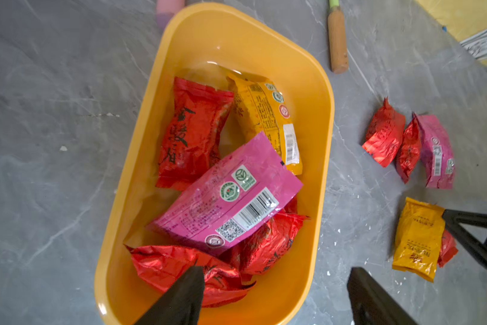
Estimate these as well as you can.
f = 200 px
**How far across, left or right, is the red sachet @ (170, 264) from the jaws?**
Should be 7 cm to the left.

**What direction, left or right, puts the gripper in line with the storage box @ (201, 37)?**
left

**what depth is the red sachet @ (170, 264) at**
About 15 cm from the camera.

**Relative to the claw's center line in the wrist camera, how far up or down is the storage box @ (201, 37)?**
I'd say 10 cm up.

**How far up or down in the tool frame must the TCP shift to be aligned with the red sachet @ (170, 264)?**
You'd move 4 cm down.

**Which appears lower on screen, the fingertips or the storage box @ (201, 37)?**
In the picture, the fingertips appear lower than the storage box @ (201, 37).

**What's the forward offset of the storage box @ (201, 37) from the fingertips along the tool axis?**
15 cm ahead.

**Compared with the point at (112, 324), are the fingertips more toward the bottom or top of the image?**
The fingertips are closer to the top edge than the point at (112, 324).

